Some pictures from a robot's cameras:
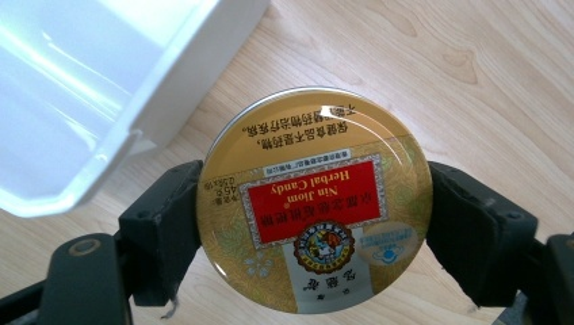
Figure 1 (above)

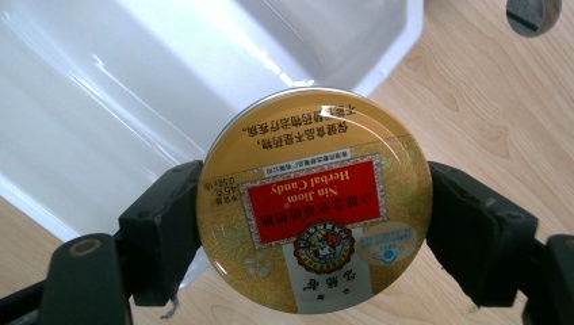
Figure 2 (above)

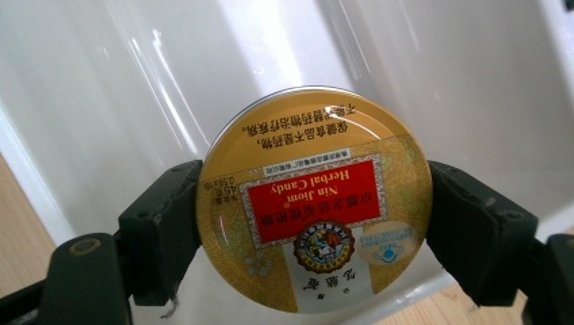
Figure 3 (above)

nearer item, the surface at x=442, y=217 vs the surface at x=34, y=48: surface at x=442, y=217
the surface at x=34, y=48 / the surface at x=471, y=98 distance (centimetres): 31.9
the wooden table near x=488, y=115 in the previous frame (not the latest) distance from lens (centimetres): 25.9
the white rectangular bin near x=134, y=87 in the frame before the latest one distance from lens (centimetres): 23.4
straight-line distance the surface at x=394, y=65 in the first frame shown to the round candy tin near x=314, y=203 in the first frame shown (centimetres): 19.9
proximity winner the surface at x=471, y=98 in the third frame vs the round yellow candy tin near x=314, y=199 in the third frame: round yellow candy tin near x=314, y=199 in the third frame
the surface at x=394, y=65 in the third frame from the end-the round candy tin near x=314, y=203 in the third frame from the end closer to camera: round candy tin near x=314, y=203 in the third frame from the end
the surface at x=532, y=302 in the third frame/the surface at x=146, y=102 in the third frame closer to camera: surface at x=532, y=302 in the third frame
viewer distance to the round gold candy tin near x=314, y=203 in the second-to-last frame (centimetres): 8.1
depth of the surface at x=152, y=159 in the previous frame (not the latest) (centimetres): 24.3
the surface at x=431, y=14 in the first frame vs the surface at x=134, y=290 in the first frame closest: surface at x=134, y=290 in the first frame
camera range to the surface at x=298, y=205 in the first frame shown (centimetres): 8.1
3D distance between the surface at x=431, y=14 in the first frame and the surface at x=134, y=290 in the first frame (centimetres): 27.1
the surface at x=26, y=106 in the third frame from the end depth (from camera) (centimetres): 22.2
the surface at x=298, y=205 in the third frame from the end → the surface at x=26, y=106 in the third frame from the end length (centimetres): 25.1
